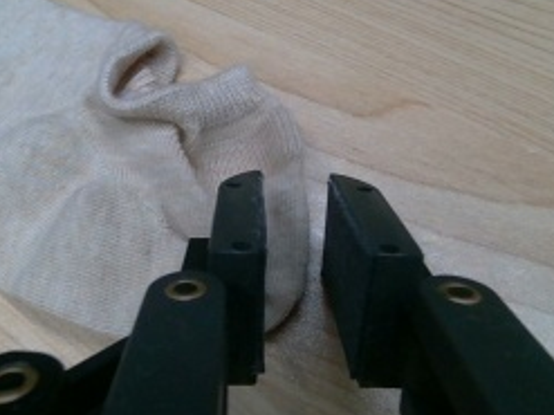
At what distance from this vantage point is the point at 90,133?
110 mm

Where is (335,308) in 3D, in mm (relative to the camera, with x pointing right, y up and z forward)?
(11, -19, 93)

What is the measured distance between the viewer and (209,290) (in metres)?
0.07

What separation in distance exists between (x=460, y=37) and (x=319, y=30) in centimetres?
4.1

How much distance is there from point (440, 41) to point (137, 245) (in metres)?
0.10

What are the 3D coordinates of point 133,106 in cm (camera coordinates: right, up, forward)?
(-3.2, 2.3, 10.8)

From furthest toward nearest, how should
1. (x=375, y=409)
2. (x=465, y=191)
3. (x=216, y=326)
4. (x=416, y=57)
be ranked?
1. (x=416, y=57)
2. (x=465, y=191)
3. (x=375, y=409)
4. (x=216, y=326)

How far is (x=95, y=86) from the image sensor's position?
0.383 feet

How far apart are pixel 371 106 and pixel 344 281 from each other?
6.5 cm

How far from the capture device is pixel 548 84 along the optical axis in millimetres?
134

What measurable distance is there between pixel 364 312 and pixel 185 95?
6.5 centimetres

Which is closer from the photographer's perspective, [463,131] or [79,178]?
[79,178]

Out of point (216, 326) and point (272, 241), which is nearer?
point (216, 326)

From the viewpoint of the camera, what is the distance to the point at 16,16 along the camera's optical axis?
0.14 m

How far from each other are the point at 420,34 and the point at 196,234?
0.09 meters

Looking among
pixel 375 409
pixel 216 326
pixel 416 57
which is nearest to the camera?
pixel 216 326

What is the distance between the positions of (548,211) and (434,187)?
0.03 meters

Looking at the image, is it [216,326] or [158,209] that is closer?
[216,326]

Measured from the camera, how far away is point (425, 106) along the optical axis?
0.13m

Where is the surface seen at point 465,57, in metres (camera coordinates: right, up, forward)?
(0.053, 0.043, 0.140)

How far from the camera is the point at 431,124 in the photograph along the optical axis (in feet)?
0.42

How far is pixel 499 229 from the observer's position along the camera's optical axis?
0.11 m

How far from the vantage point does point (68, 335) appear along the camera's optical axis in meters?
0.09
